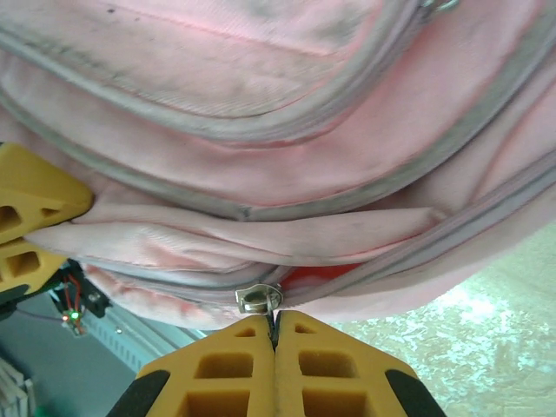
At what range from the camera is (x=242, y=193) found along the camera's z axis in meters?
0.11

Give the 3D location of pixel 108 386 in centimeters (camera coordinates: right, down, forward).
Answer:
(-24.4, 25.4, 47.9)

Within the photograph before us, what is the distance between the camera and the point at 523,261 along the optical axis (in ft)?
0.59

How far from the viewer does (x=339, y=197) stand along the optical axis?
0.343 feet

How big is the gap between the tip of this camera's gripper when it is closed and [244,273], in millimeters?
24

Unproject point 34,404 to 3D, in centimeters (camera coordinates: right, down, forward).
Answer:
(-47.1, 37.8, 64.6)

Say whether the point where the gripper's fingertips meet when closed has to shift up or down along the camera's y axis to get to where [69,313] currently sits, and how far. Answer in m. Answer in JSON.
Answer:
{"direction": "down", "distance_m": 0.111}

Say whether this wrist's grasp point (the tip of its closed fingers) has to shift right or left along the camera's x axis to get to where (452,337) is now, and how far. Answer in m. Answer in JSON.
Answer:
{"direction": "right", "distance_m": 0.106}

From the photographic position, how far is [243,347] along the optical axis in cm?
7.2

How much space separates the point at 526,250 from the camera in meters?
0.18

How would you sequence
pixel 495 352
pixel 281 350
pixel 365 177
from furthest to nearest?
pixel 495 352
pixel 365 177
pixel 281 350

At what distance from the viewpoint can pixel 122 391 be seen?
1.508 ft

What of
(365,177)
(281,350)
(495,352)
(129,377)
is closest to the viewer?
(281,350)

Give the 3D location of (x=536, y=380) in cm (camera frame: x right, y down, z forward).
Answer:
(14.5, 9.8, 19.0)

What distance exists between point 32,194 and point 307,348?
0.353ft

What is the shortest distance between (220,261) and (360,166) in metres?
0.05

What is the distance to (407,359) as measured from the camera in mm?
229

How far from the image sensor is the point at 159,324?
1.235 feet

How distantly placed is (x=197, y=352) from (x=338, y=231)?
0.05 metres

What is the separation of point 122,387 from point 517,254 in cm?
48.9

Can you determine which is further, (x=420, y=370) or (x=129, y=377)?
(x=129, y=377)

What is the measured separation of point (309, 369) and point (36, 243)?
110 millimetres

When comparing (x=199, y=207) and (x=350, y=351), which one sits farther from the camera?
(x=199, y=207)

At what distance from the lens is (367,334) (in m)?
0.24

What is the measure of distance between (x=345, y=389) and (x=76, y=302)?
1.587 feet

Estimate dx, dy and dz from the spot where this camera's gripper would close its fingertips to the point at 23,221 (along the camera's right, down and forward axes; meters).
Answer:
(-0.091, -0.031, 0.024)

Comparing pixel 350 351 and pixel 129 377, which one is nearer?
pixel 350 351
